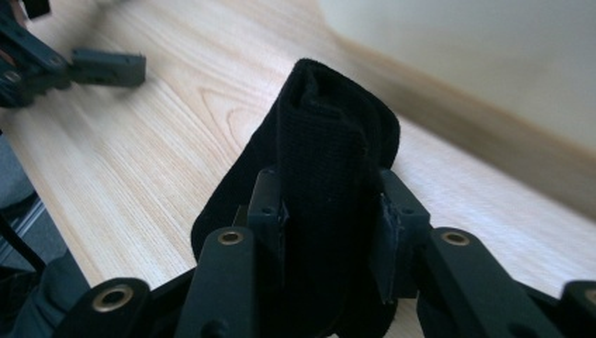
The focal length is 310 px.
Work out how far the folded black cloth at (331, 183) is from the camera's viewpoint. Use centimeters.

Approx. 7.8 cm.

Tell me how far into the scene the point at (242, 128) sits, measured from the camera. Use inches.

Approx. 6.7 in.

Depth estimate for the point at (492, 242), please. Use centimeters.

Approx. 11.7 cm.

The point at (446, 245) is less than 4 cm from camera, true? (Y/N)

N.

